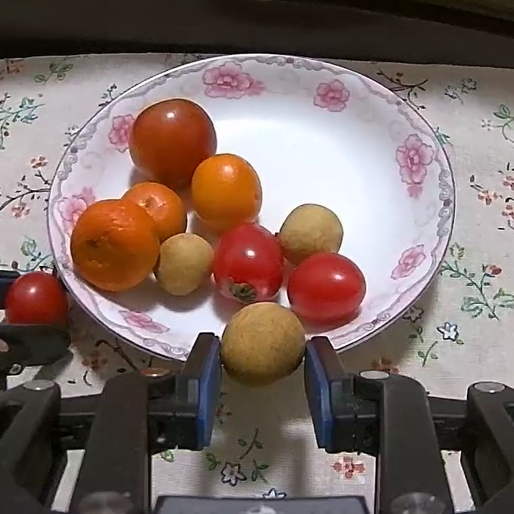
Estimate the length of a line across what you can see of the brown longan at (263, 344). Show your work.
Actual size ≈ 2.2 cm
Edge pixels: (263, 302), (263, 384)
Apparent size = 384 - 302 = 82 px
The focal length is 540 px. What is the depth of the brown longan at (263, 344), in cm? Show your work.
Depth = focal length × actual size / apparent size = 540 × 2.2 / 82 = 14.5 cm
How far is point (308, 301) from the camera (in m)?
0.194
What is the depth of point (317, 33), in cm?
30.9
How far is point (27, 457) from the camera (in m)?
0.068
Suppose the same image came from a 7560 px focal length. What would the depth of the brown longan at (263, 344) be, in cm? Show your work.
Depth = focal length × actual size / apparent size = 7560 × 2.2 / 82 = 202.8 cm
